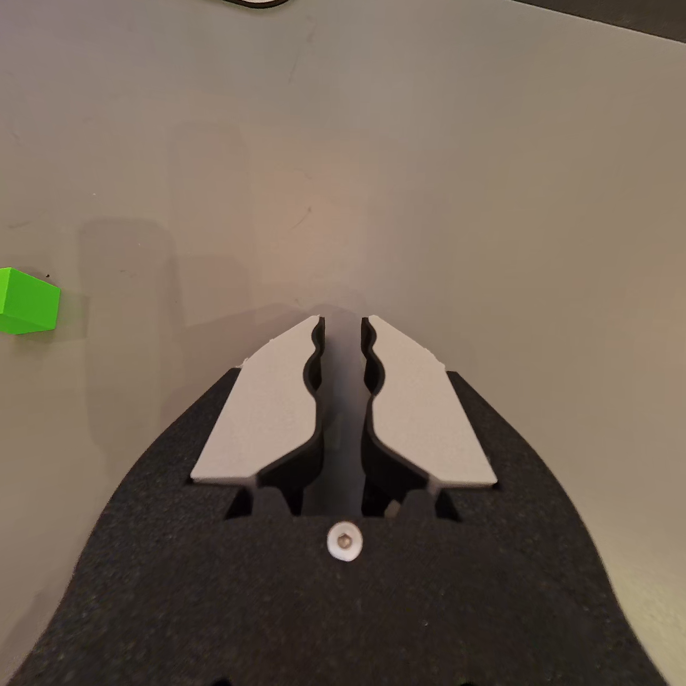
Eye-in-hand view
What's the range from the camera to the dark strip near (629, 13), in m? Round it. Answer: 0.19 m
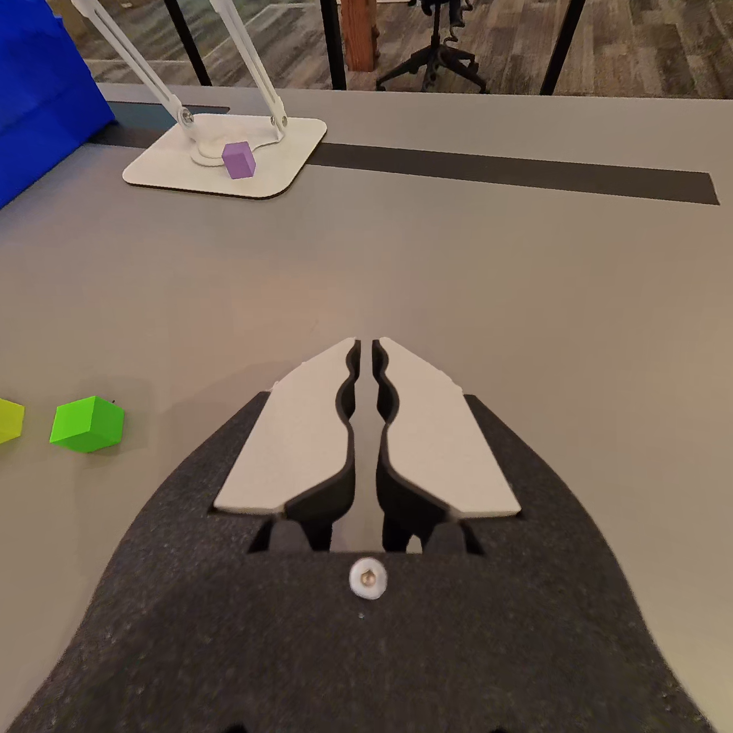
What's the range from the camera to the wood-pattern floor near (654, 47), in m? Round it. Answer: 1.94 m
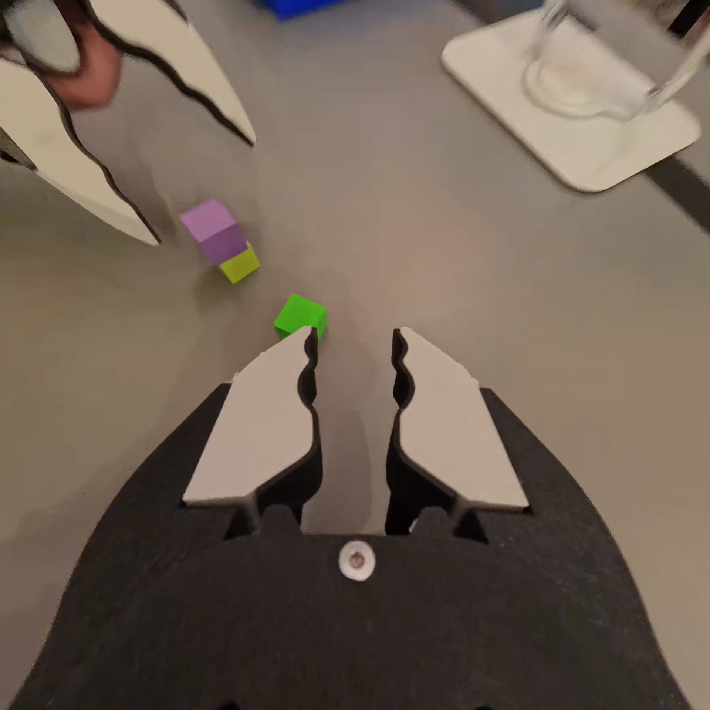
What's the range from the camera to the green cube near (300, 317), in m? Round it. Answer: 0.19 m
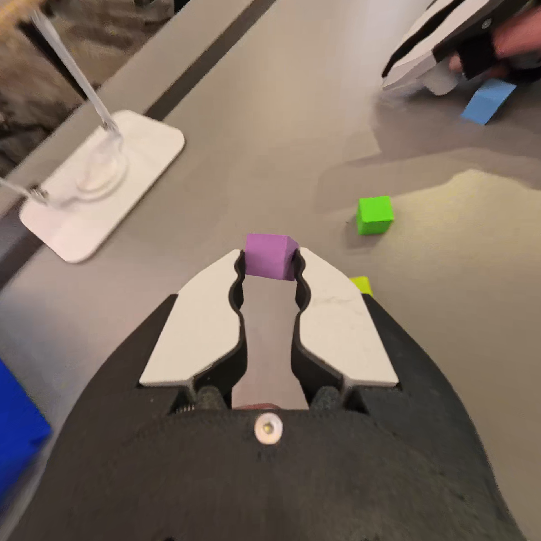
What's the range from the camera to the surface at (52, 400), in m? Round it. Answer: 0.23 m
